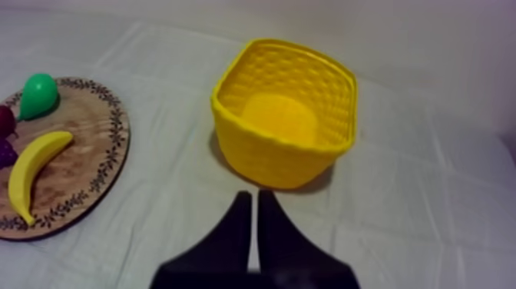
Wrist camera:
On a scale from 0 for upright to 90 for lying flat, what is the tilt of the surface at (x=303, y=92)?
11 deg
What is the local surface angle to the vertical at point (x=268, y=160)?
7 deg
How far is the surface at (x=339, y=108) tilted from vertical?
15 deg
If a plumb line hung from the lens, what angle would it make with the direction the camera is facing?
41 deg
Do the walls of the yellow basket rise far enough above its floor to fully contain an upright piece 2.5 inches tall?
yes
